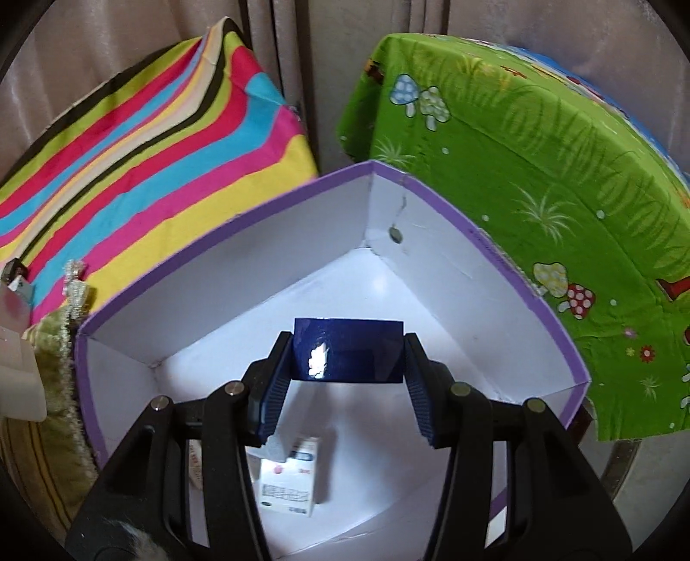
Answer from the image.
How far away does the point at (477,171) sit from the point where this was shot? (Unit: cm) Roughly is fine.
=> Roughly 31 cm from the viewpoint.
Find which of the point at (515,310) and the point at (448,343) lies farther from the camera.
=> The point at (448,343) is further away.
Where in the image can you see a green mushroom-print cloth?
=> (538,151)
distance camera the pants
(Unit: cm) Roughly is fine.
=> No pants in view, so I can't say.
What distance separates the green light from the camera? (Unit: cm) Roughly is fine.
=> I can't tell, because I don't see any green light.
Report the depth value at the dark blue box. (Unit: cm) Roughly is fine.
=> 10 cm from the camera.
